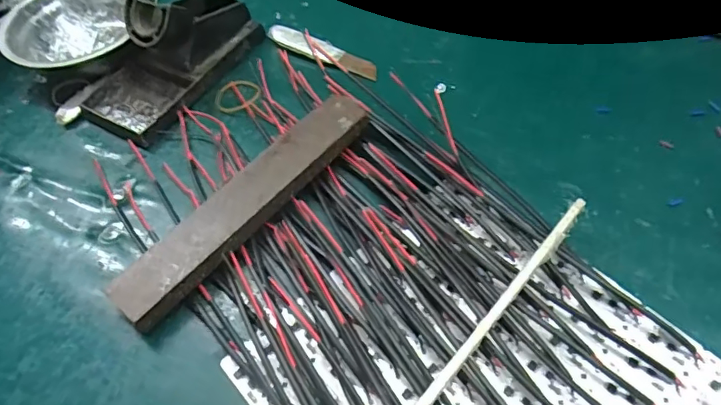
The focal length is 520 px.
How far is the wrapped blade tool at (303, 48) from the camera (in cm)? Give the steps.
Opposite edges: (268, 30), (377, 72)
True span across the view ≈ 9.7 cm
Span in pixels = √((377 − 268)² + (72 − 30)²) = 117 px
Distance = focal length × true span / span in pixels = 520 × 9.7 / 117 = 43.1 cm
